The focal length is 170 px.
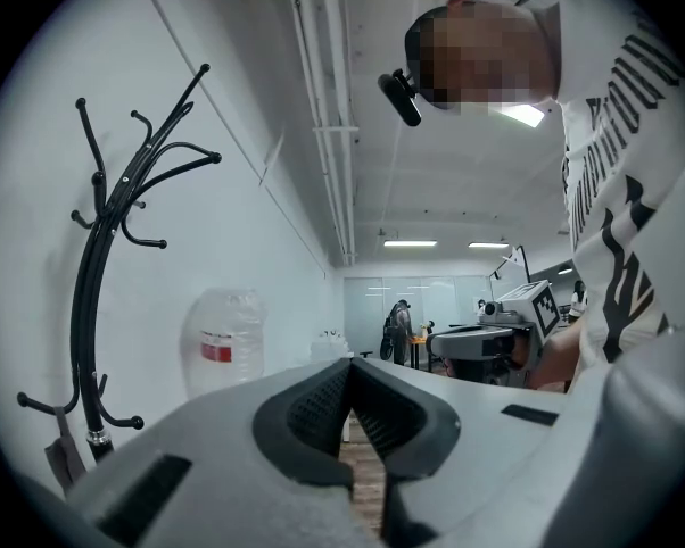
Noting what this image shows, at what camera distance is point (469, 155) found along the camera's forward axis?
211.0 cm

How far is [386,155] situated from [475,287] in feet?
13.692

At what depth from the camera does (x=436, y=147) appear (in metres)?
2.116

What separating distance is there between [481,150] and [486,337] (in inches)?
137.87

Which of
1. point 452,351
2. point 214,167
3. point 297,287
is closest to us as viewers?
point 452,351

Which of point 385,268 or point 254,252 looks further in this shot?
point 385,268

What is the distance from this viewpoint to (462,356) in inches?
6.16

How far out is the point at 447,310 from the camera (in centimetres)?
399.4

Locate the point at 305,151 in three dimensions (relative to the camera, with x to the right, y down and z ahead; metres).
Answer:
(-0.512, -1.662, 2.031)

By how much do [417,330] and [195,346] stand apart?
4338mm

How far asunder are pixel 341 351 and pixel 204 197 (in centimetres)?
150.9

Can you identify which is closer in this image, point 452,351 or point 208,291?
point 452,351

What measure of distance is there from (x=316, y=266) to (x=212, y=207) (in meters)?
2.124

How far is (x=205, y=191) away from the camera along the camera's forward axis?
0.624 metres

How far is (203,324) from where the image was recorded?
0.511 meters

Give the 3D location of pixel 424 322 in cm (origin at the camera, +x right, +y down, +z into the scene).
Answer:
(207.1, 122.3, 397.4)

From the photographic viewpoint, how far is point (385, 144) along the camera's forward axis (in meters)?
2.239

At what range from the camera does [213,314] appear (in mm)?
515

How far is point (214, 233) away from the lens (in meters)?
0.712

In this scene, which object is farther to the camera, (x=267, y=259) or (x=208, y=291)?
(x=267, y=259)

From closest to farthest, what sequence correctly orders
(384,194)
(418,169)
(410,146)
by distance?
(410,146) → (418,169) → (384,194)

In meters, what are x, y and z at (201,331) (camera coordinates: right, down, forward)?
(-0.509, 0.206, 0.509)

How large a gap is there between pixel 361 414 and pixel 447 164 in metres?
3.509
